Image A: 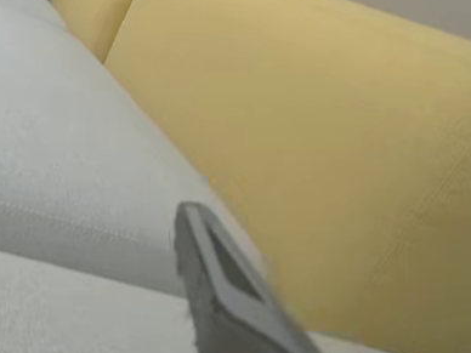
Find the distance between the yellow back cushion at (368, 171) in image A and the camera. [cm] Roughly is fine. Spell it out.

seventy-eight centimetres

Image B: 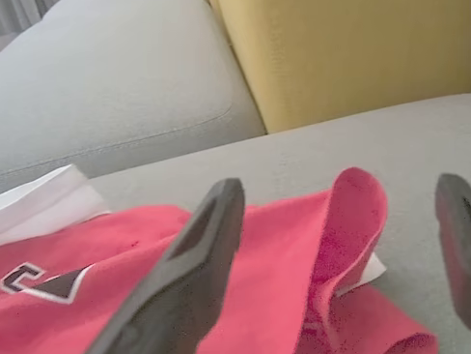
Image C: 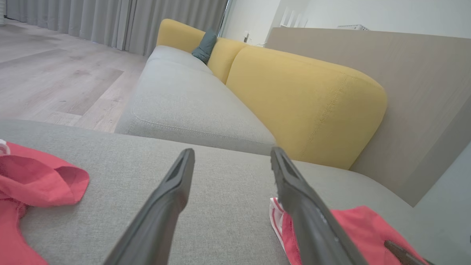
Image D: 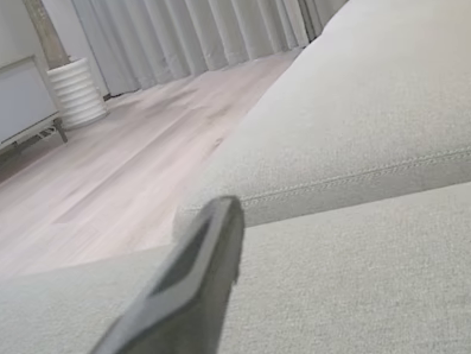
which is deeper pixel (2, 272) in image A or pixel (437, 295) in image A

pixel (437, 295) in image A

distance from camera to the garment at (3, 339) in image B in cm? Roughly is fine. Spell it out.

twenty-seven centimetres

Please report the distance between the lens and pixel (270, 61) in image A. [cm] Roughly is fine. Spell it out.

one hundred centimetres

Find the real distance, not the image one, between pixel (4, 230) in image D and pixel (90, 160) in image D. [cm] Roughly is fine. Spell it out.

sixty-three centimetres

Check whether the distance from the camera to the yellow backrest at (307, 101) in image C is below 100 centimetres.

yes

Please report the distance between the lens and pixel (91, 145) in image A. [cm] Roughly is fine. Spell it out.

seventy-four centimetres

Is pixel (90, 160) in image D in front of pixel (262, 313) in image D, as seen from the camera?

no

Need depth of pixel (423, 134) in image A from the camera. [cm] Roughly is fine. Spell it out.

seventy-five centimetres

